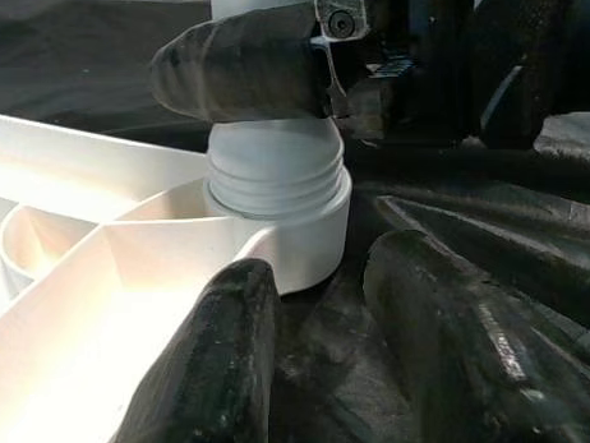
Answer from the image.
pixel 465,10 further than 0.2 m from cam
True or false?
false
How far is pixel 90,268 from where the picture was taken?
0.15 m
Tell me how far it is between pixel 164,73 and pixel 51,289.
0.07 m
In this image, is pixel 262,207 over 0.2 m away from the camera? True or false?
false
